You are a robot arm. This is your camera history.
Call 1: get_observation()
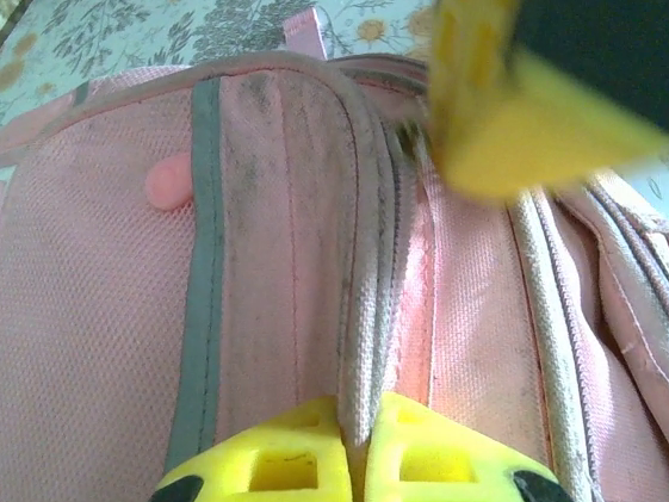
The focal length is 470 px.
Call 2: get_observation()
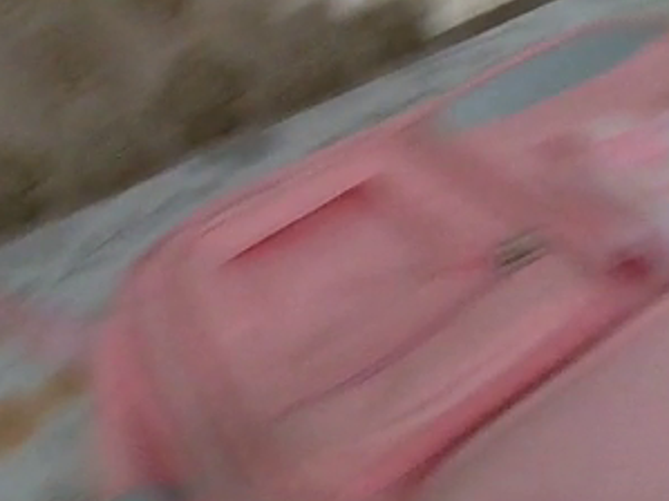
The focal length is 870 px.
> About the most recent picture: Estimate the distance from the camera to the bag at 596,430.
222mm
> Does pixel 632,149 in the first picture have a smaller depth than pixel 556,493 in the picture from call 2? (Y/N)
Y
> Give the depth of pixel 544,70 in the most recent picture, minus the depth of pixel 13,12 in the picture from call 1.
-124mm
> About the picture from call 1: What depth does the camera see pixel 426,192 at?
104mm
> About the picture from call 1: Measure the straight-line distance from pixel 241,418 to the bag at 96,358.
48mm
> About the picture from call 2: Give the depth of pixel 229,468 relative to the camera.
272mm
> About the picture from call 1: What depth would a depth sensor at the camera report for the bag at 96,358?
125mm
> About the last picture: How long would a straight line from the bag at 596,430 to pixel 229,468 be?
113mm
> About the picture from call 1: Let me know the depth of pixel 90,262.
133mm
